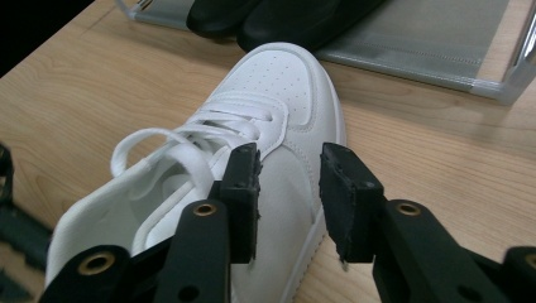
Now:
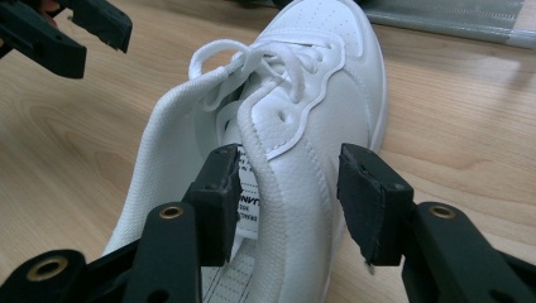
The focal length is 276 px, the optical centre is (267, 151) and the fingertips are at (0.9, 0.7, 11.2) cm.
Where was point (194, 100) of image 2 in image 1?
[112, 200]
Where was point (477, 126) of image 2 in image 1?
[436, 187]
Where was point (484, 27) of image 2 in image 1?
[447, 75]
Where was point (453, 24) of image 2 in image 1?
[417, 70]
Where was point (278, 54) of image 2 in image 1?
[211, 135]
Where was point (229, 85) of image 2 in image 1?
[162, 167]
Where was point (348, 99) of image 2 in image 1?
[287, 177]
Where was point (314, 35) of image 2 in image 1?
[257, 103]
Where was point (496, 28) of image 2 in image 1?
[459, 77]
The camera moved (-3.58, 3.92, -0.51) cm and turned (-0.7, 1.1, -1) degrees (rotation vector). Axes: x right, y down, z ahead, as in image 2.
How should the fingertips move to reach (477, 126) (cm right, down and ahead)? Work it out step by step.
In image 1: (436, 187)
Lens distortion: small
Without the rotation = (436, 187) rotated by (0.7, -1.1, 1) degrees = (428, 186)
Shift in y = 186 - 126 = 60 px
Pixels from centre = 186 - 151 = 35 px
Depth = (focal length * move down - pixels from centre * move ahead) / shift = (276 * 3.92 - 35 * (-0.51)) / 60 = (1081.92 - (-17.85)) / 60 = 1099.77 / 60 = 18.3 cm
Right of the camera: about 14.1 cm
Down from the camera: about -1.6 cm
From the fingertips = (right, down, depth) - fingertips = (14.1, -1.6, 18.3) - (0.9, 0.7, 11.2) = (13.2, -2.3, 7.1) cm
If I closed now, would that point be between the fingertips? no
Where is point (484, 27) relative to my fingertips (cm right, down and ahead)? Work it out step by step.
In image 1: (447, 75)
Lens distortion: small
Without the rotation = (447, 75) rotated by (0.7, -1.1, 1) degrees = (441, 75)
Shift in y = 75 - 27 = 48 px
Pixels from centre = 75 - 151 = -76 px
Depth = (focal length * move down - pixels from centre * move ahead) / shift = (276 * 3.92 - (-76) * (-0.51)) / 48 = (1081.92 - 38.76) / 48 = 1043.16 / 48 = 21.7 cm
Right of the camera: about 17.3 cm
Down from the camera: about -9.9 cm
From the fingertips = (right, down, depth) - fingertips = (17.3, -9.9, 21.7) - (0.9, 0.7, 11.2) = (16.4, -10.6, 10.5) cm
If I closed now, would that point be between the fingertips? no
